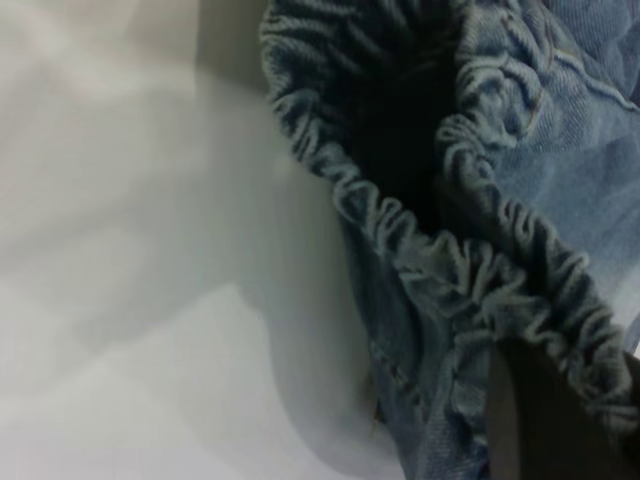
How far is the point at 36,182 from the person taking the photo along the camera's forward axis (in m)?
0.134

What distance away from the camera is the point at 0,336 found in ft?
0.467

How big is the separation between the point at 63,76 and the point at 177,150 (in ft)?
0.110

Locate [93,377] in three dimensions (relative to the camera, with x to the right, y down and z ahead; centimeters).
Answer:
(-6.2, 3.5, 16.5)

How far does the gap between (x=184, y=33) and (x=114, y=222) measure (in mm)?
49

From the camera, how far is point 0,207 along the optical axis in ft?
0.432

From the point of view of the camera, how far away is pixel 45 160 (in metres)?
0.134

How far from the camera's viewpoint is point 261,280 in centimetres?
19.5

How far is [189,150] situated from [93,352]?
59 mm

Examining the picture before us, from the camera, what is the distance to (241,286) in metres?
0.191

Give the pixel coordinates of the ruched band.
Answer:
(480, 270)

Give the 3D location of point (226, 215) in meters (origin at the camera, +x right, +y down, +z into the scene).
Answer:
(-0.029, -0.009, 0.177)

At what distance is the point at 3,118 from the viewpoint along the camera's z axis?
12.5 cm

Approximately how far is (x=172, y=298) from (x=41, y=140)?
59 mm

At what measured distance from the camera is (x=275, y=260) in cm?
19.6
